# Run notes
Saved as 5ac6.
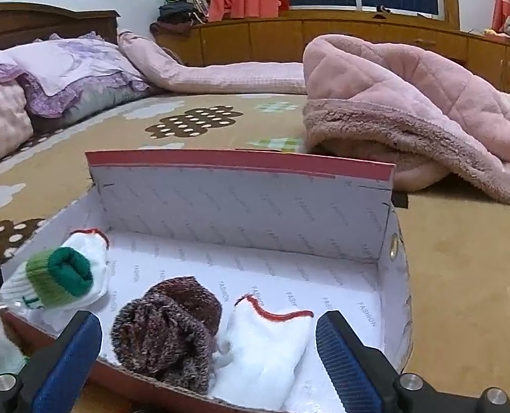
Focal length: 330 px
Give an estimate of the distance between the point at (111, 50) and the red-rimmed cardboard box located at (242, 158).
119.4 cm
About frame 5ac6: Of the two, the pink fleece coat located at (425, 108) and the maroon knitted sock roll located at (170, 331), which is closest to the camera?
the maroon knitted sock roll
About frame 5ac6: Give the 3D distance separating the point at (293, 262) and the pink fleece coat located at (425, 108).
27.4 cm
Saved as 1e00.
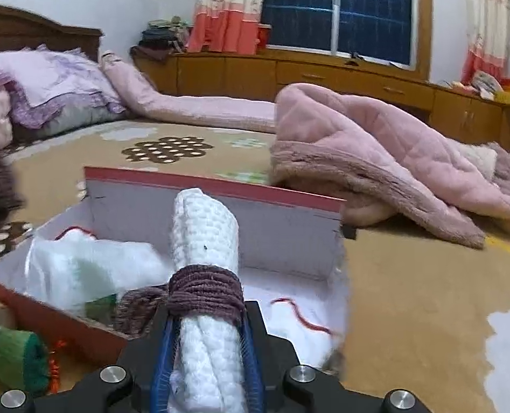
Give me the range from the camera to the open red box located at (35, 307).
18.7 cm
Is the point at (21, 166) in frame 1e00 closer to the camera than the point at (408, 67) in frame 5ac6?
no
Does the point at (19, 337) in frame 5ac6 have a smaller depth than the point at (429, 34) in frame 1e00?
yes
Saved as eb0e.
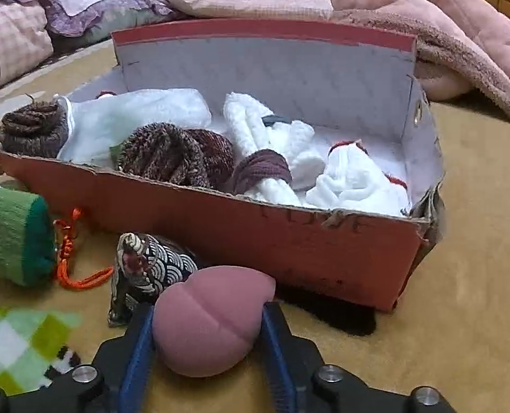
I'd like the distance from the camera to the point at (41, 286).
14.9 cm
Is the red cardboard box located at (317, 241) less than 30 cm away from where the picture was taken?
yes
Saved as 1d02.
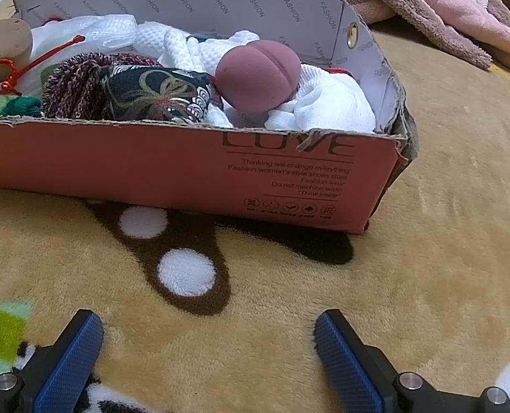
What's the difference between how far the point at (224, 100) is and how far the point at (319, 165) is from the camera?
5.2 cm
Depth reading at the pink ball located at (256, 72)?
14.9 cm
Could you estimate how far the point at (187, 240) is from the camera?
13.1 cm
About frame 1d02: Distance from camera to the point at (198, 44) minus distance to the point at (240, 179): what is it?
5.0 cm
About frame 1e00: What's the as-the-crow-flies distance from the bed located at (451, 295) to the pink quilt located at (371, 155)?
22.9 cm
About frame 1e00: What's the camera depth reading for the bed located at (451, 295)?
31.1 cm
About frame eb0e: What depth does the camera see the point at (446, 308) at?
13.2 cm
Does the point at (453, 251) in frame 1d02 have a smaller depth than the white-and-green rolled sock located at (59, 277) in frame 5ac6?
yes
